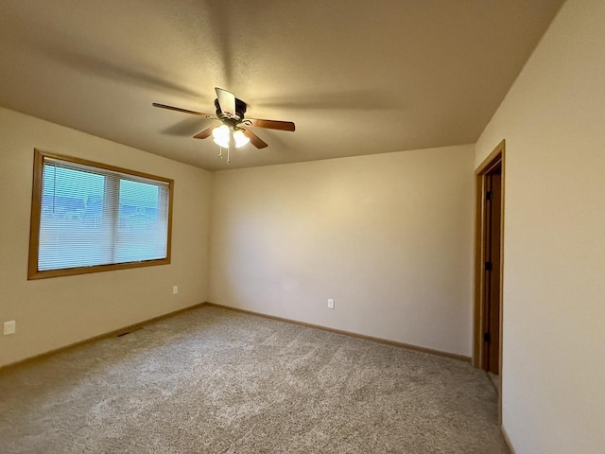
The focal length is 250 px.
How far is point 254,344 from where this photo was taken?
308cm

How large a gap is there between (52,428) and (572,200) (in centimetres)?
324

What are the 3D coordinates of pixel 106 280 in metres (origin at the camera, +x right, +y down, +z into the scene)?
(-2.45, 0.67, 3.17)

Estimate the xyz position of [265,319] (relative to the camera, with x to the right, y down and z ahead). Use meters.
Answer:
(-0.59, 1.45, 3.99)

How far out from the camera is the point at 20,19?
1289 mm

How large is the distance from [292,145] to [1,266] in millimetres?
3096

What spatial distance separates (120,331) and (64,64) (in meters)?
3.03

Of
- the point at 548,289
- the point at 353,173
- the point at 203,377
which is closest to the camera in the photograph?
the point at 548,289

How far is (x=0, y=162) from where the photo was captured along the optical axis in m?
2.34

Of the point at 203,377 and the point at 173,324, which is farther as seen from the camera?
the point at 173,324

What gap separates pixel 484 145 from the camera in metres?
2.48

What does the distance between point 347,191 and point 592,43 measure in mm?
2607

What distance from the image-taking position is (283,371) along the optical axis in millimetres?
2516

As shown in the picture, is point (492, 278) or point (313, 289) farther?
point (313, 289)

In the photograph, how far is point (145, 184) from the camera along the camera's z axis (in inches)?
143

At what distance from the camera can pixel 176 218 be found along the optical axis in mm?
4012

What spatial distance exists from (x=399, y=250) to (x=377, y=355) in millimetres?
1262

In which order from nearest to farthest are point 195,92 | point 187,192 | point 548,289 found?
point 548,289 → point 195,92 → point 187,192

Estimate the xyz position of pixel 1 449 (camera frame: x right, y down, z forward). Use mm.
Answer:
(-1815, 1342, 1529)

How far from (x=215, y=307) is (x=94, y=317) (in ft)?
5.71

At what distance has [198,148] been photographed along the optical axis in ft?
10.8

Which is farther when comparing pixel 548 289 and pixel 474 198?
pixel 474 198

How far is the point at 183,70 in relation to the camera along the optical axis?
1.67 m
